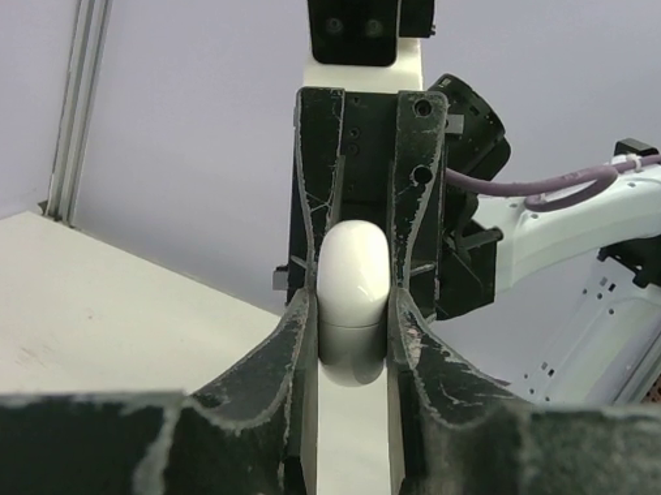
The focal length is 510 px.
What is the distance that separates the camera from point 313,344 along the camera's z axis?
0.124 meters

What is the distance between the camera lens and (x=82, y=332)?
0.653 meters

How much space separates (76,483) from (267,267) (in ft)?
2.840

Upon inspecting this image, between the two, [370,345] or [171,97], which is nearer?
[370,345]

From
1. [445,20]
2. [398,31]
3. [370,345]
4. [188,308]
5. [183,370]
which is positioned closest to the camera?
[370,345]

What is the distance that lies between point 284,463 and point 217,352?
65.2 cm

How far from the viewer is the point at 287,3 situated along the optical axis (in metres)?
0.740

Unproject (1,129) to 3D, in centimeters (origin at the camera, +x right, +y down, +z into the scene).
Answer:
(-47.3, -17.1, 75.3)

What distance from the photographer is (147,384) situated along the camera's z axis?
611 millimetres

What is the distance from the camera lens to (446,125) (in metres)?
0.226

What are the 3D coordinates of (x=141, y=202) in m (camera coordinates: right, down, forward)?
(-0.328, -0.079, 0.903)

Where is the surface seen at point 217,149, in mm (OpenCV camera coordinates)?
(-185, -161, 840)

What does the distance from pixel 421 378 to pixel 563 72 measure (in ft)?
2.388

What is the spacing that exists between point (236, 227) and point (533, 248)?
1.944 ft

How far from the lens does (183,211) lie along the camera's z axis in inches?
35.07

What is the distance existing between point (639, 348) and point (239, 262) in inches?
26.85

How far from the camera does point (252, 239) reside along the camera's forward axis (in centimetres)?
88.0

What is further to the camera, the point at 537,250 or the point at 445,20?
the point at 445,20

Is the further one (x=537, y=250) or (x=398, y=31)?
(x=537, y=250)

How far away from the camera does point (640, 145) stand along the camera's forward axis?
1.430 ft

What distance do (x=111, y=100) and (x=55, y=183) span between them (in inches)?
7.13

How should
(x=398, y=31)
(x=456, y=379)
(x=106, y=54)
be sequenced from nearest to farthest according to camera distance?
(x=456, y=379), (x=398, y=31), (x=106, y=54)

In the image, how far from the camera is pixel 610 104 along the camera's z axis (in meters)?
0.685
